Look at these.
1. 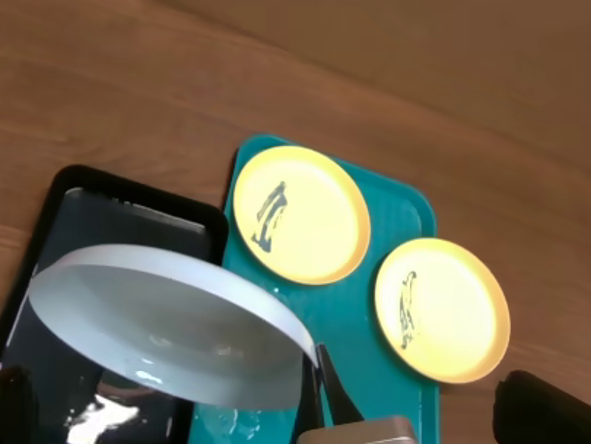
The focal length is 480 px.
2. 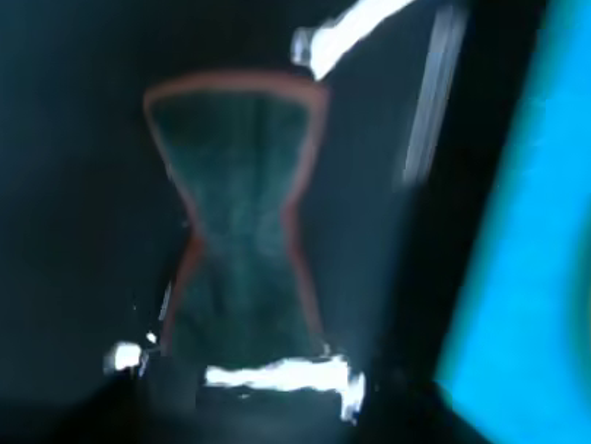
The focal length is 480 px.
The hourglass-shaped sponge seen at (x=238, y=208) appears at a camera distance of 154 millimetres.
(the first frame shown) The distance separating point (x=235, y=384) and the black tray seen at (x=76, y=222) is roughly 270 millimetres.
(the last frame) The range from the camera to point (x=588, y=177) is 177 millimetres.
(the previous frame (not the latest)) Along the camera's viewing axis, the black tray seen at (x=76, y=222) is 483 millimetres out.
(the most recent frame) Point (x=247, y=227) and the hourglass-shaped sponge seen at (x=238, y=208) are 7 millimetres apart.
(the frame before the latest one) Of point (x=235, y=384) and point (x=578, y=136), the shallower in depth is point (x=235, y=384).
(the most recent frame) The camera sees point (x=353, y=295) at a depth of 177 millimetres.
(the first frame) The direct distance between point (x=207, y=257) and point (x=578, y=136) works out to 705 millimetres.
